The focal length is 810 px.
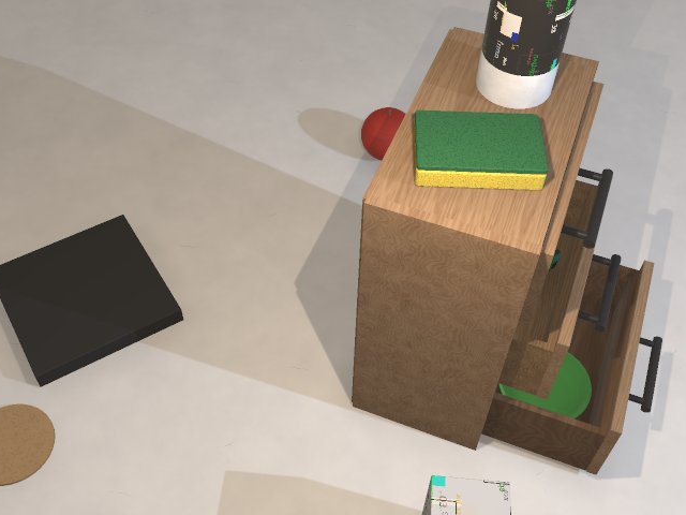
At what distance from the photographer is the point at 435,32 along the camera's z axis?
148.7 cm

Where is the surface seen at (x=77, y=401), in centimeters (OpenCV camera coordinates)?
(-32.7, 17.8, 99.8)

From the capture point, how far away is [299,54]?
144.0cm

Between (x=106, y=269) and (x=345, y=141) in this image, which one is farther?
(x=345, y=141)

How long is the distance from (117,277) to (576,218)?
59.9 cm

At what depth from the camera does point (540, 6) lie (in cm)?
70.9

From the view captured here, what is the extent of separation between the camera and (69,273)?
3.580ft

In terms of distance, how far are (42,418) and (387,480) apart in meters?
0.42

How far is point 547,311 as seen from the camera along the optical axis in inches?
36.79

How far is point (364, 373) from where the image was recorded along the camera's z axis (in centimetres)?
93.2

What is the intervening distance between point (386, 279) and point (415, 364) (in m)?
0.14

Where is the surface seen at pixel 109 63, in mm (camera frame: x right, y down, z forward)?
(-407, -338, 1414)

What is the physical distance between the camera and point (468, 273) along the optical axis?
732 mm

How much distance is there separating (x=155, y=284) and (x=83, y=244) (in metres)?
0.13

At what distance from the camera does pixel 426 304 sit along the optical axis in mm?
791

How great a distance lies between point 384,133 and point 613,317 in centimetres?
42.1

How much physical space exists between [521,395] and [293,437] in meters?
0.28

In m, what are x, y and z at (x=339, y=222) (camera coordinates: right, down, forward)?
(-0.006, -0.051, 1.191)

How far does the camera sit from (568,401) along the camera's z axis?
988 millimetres
